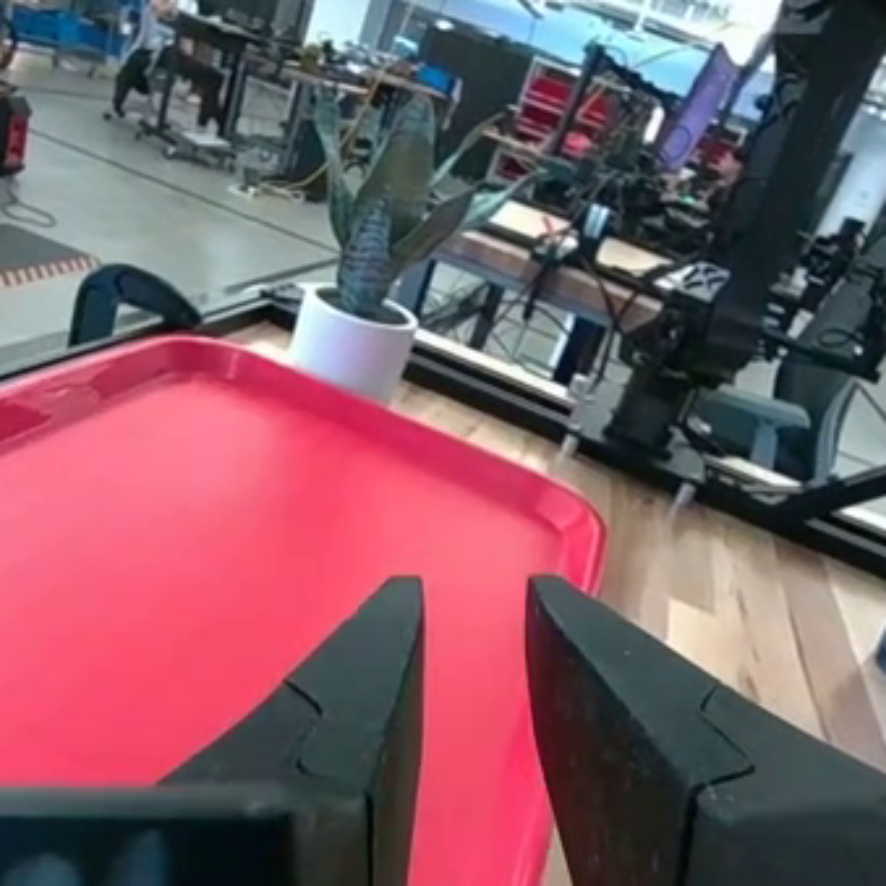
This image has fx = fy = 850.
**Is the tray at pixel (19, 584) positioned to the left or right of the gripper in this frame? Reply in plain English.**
Looks like left.

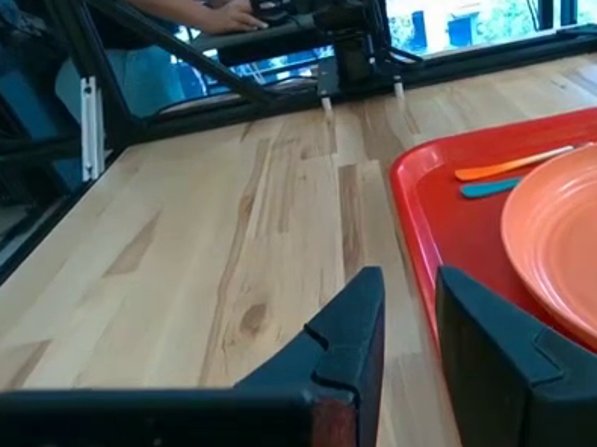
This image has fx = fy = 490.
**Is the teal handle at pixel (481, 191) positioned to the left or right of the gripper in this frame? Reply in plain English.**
Looks like right.

